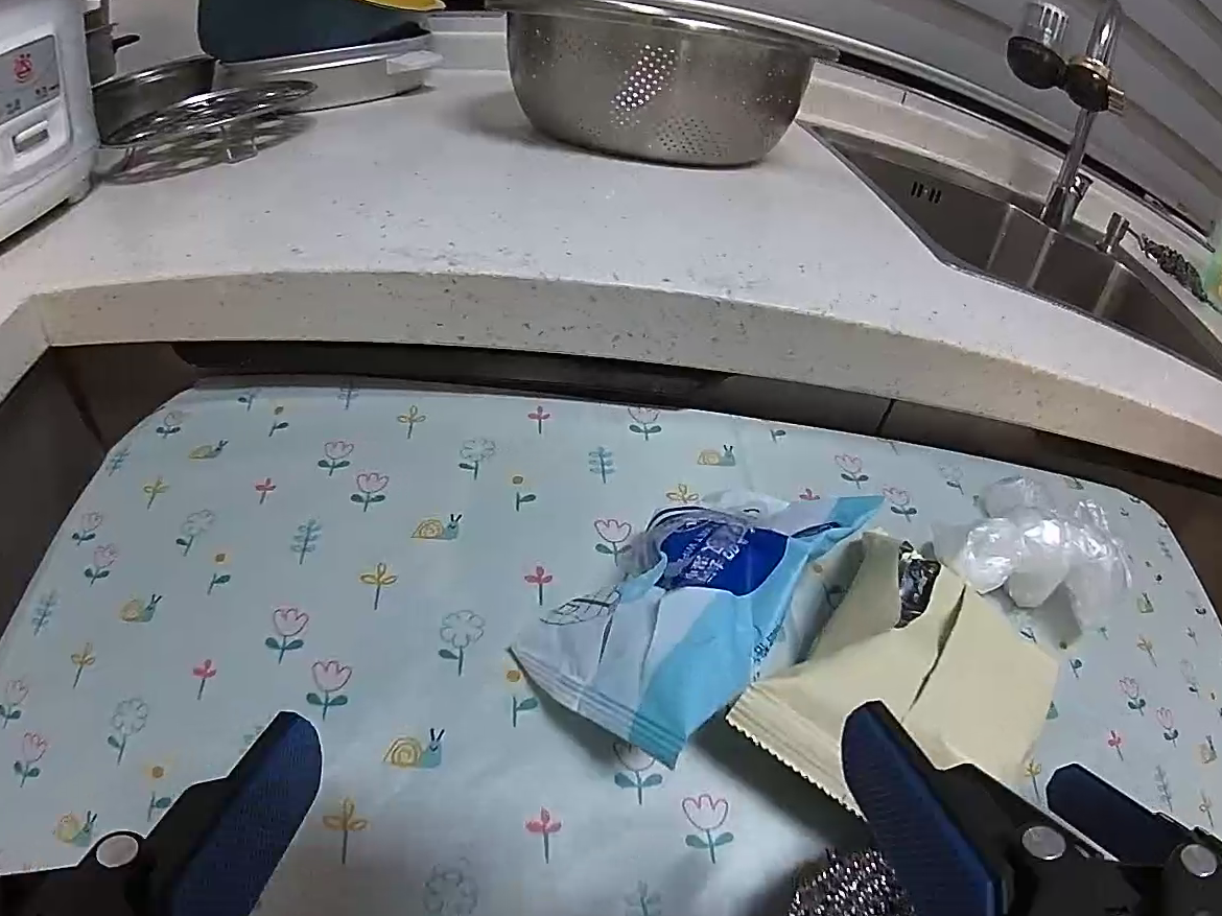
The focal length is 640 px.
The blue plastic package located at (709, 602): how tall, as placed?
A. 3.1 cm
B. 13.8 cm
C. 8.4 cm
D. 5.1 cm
D
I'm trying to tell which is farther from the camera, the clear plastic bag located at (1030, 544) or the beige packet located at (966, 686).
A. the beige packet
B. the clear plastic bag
B
